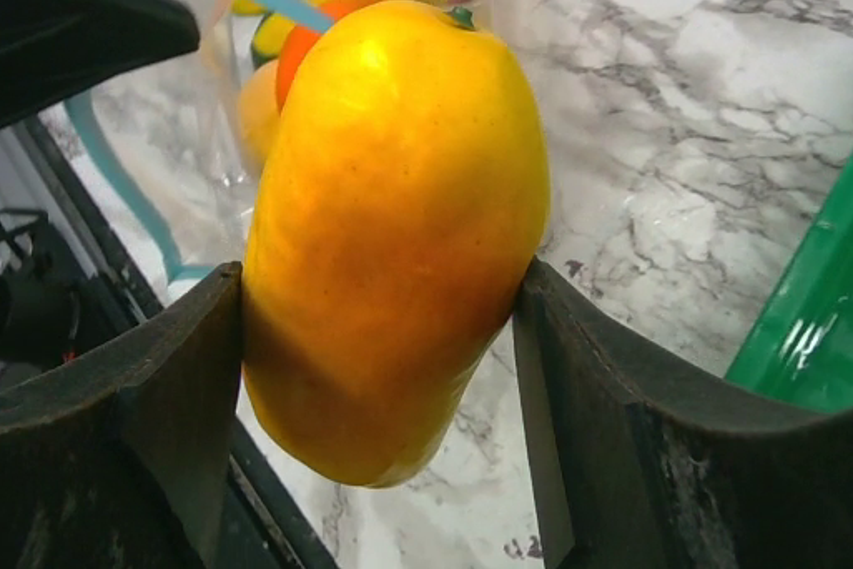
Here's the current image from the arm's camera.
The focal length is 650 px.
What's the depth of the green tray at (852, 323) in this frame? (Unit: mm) 270
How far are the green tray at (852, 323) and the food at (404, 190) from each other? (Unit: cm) 25.0
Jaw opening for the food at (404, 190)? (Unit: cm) 5.3
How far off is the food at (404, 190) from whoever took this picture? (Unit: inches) 4.3
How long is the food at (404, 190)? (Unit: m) 0.100
